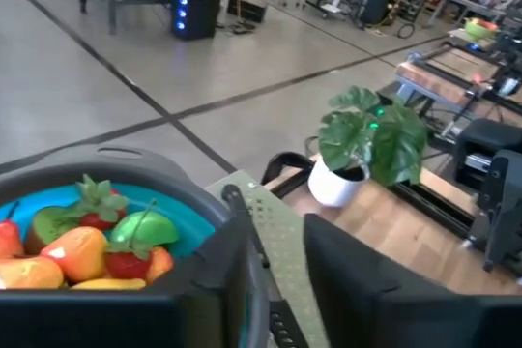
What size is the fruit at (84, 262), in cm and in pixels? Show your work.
Physical span: about 3.1 cm
Edges: (65, 234), (95, 278)
Span in the image = sqrt((95 - 65)^2 + (278 - 234)^2) = 53 px
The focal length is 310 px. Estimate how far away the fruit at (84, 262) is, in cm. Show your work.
Depth = focal length * physical span / span in the image = 310 * 3.1 / 53 = 18.1 cm
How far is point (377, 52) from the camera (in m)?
4.90
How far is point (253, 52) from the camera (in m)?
3.71
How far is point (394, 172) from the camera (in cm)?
47.2
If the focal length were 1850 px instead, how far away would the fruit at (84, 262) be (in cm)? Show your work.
Depth = focal length * physical span / span in the image = 1850 * 3.1 / 53 = 108.2 cm
